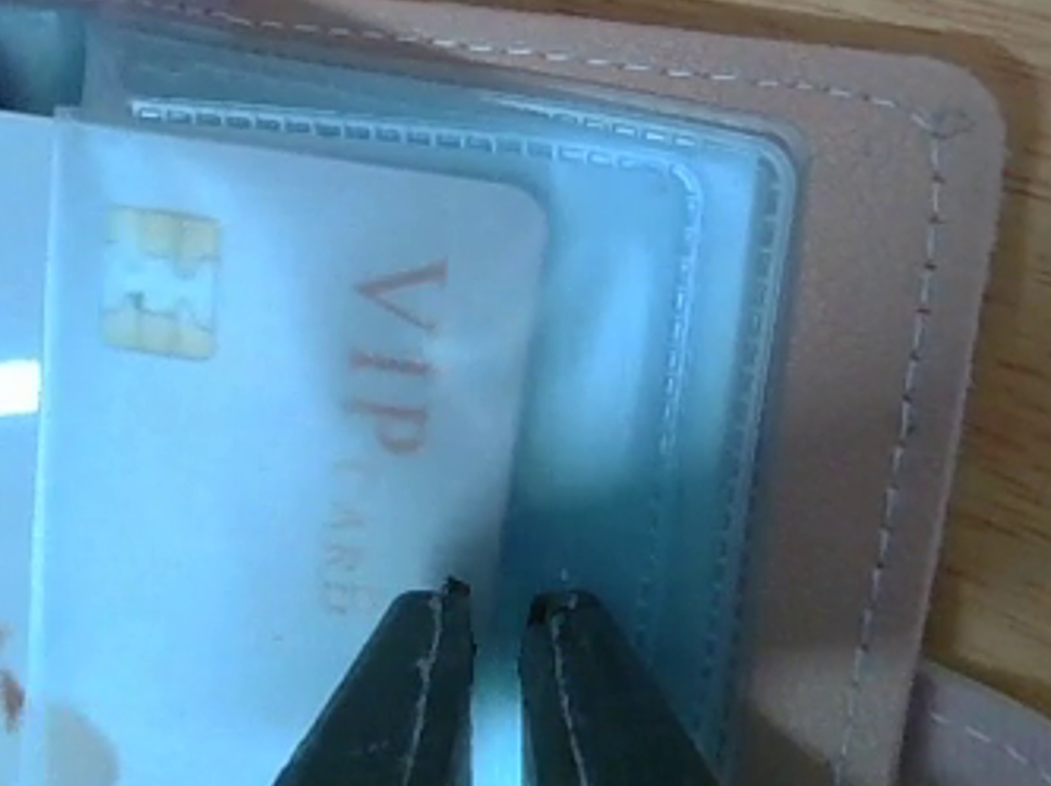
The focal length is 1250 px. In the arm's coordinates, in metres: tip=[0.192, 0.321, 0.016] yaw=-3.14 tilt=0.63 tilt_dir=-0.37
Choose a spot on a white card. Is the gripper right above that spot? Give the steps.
White card: at (285, 355)
Spot straight below the gripper: (500, 655)
Gap right in the picture ≈ -0.014 m
Gap up in the picture ≈ 0.024 m
Picture right, in the arm's axes = (cos(yaw), sin(yaw)) = (cos(-3.14), sin(-3.14)) = (-1.000, -0.002)
Picture up, in the arm's axes = (-sin(yaw), cos(yaw)) = (0.002, -1.000)
Move = gap right × picture right + gap up × picture up = -0.014 × (-1.000, -0.002) + 0.024 × (0.002, -1.000) = (0.014, -0.024) m
Goal = tip + move = (0.192, 0.321) + (0.014, -0.024) = (0.206, 0.297) m
Distance to move = √(0.014² + (-0.024)²) = 0.028 m
Lined up (within 0.02 m)? 0.028 ≥ 0.02, so no
